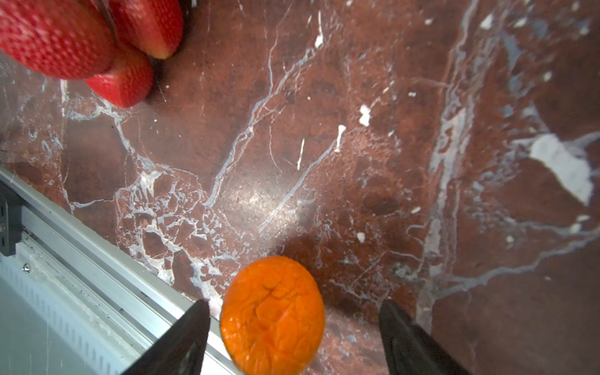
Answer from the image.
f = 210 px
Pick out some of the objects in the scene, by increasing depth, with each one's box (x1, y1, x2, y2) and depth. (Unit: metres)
orange fruit: [220, 256, 325, 375]; 0.091 m
red strawberry: [108, 0, 183, 59]; 0.106 m
red strawberry: [85, 43, 153, 108]; 0.118 m

